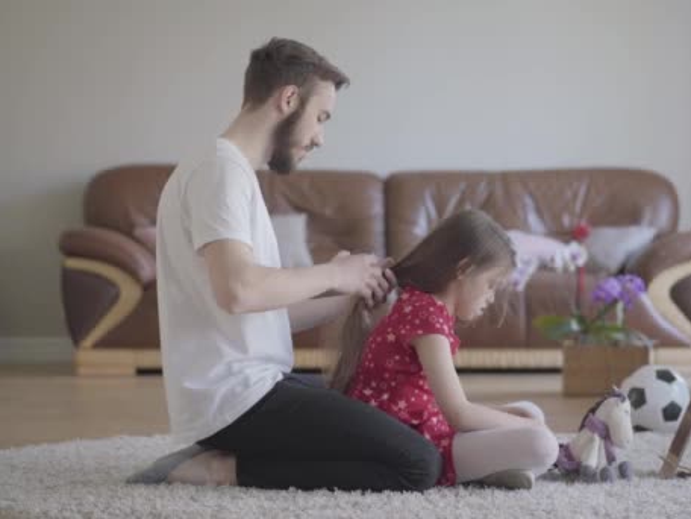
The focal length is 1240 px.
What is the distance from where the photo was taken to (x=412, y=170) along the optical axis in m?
6.23

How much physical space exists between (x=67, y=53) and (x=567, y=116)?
2520 millimetres

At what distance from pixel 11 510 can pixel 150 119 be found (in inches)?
163

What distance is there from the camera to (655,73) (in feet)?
20.4

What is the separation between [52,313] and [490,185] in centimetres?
226

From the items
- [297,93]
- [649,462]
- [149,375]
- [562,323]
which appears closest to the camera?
[297,93]

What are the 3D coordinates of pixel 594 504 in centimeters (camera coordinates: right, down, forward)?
(47, 46, 233)

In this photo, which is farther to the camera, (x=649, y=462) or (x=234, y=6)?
(x=234, y=6)

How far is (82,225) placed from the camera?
20.4 ft

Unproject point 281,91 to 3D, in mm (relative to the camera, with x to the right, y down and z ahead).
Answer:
(-123, -321, 2392)

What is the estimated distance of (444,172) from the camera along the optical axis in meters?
6.06

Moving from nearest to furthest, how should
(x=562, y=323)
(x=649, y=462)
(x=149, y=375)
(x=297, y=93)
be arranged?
1. (x=297, y=93)
2. (x=649, y=462)
3. (x=562, y=323)
4. (x=149, y=375)

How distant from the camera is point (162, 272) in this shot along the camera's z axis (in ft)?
8.06

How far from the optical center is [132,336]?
5389 mm

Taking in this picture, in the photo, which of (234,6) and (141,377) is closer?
(141,377)

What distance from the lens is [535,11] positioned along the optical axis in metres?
6.25

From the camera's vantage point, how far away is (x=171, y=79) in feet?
20.5

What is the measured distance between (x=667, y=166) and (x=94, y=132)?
2887mm

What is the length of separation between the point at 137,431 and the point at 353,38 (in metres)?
3.17

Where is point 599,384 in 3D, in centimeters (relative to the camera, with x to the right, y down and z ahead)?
(92, 45, 446)

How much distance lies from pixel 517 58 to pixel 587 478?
397 centimetres

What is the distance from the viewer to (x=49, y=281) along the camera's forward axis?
20.5 feet

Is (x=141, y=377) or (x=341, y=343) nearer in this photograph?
(x=341, y=343)
